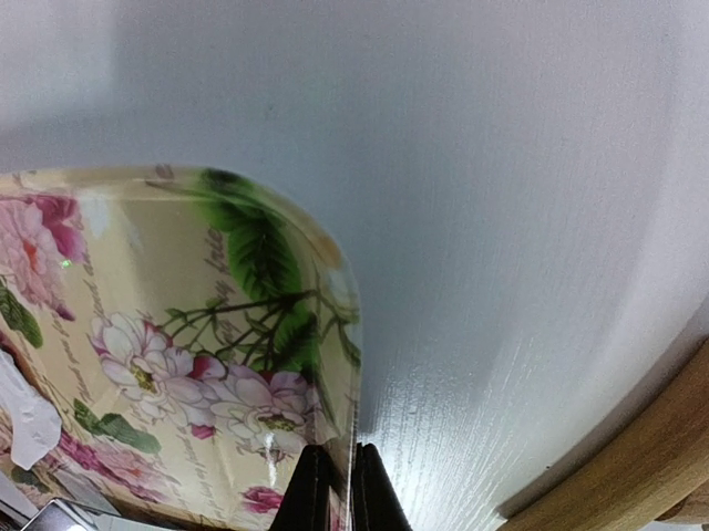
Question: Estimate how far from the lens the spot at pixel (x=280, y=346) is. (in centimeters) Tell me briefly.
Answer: The distance from the camera to the spot at pixel (x=280, y=346) is 7.6 centimeters.

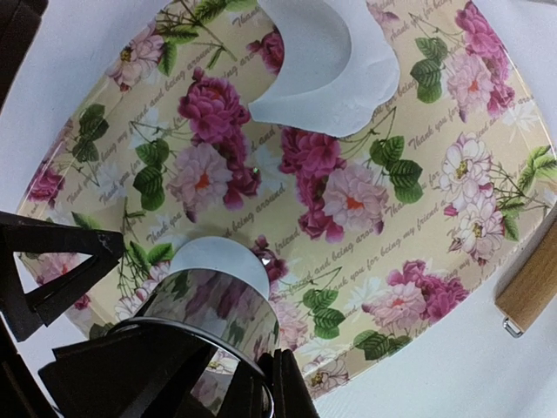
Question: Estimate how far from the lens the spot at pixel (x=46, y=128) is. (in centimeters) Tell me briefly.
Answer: The distance from the camera to the spot at pixel (x=46, y=128) is 14.3 centimeters.

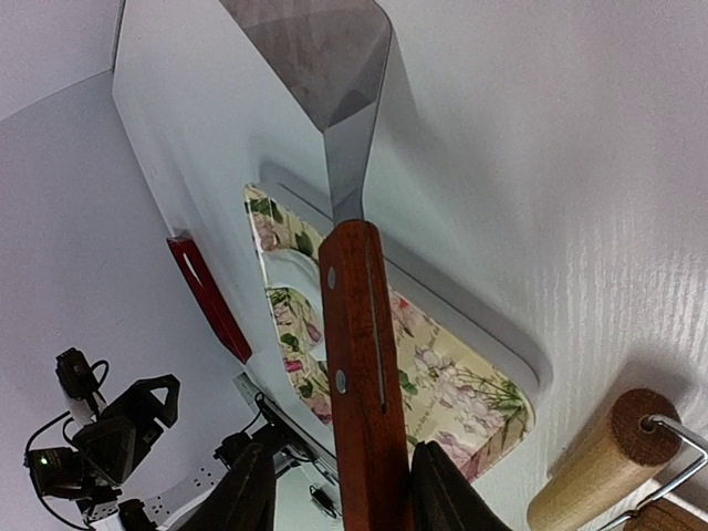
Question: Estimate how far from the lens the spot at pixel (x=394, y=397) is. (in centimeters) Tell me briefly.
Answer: The distance from the camera to the spot at pixel (x=394, y=397) is 9.5 centimeters.

